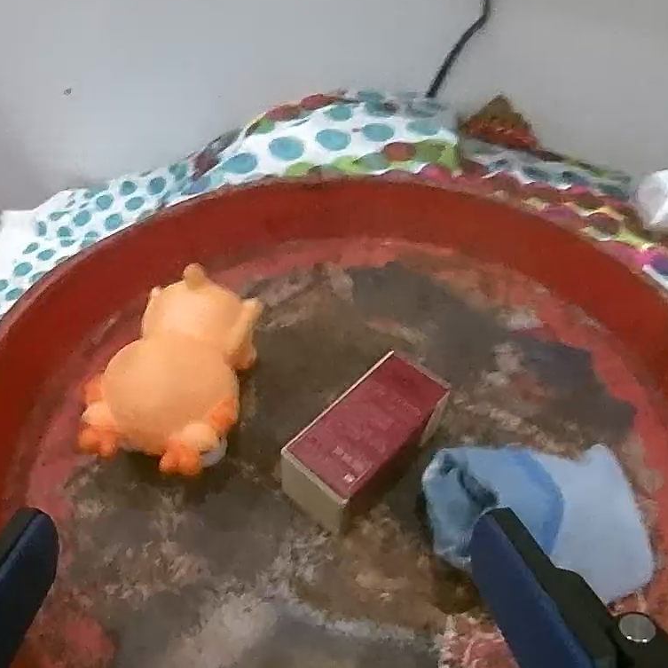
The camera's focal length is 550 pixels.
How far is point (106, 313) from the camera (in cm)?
26.8
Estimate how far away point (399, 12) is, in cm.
39.0
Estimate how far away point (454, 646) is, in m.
0.15
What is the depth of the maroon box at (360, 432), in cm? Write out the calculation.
Real span ≈ 3.1 cm
Opposite edges: (333, 402), (394, 470)
Span in pixels = sqrt((394 - 333)^2 + (470 - 402)^2) = 91 px
Depth = focal length * real span / span in pixels = 550 * 3.1 / 91 = 18.7 cm
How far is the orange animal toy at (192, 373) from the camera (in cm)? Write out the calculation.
Real span ≈ 4.5 cm
Opposite edges: (119, 352), (237, 386)
Span in pixels = sqrt((237 - 119)^2 + (386 - 352)^2) = 123 px
Depth = focal length * real span / span in pixels = 550 * 4.5 / 123 = 20.1 cm
